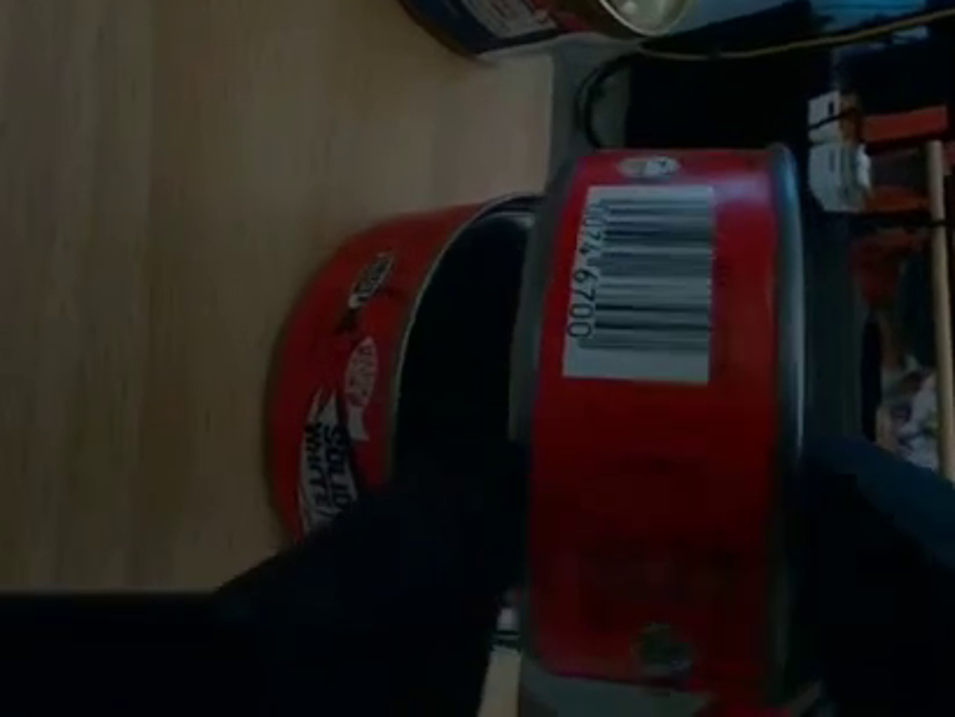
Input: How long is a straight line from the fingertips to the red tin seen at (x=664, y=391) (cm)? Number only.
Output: 2.5
